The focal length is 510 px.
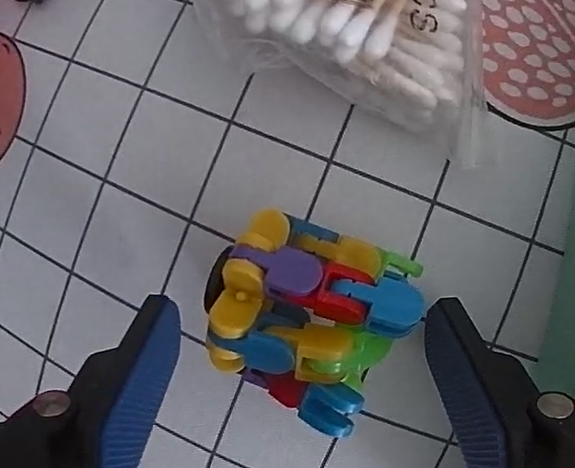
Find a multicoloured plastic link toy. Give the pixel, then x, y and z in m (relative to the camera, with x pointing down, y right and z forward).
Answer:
[310, 325], at (0.018, 0.005, 0.101)

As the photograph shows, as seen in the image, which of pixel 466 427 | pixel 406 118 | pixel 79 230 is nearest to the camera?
pixel 466 427

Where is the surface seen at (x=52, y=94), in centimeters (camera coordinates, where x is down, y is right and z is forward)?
(-4.2, -7.5, 14.5)

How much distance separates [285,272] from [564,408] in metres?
0.057

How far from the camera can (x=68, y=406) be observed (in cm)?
7.7

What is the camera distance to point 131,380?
87mm

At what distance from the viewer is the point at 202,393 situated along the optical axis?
0.136 metres

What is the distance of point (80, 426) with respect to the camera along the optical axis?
0.075 meters

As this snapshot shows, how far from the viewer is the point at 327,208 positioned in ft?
0.436

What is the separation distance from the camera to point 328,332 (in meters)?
0.099

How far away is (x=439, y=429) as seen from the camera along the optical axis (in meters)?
0.127

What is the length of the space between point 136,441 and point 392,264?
0.212ft

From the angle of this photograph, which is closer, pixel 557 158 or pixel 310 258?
pixel 310 258

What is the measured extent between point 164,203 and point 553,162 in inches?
4.24

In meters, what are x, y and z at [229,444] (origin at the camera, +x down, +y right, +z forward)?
(0.059, -0.016, 0.135)

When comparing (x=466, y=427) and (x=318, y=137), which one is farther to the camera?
(x=318, y=137)

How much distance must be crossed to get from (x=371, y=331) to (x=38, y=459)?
65 mm

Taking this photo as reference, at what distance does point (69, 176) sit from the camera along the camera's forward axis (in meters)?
0.143
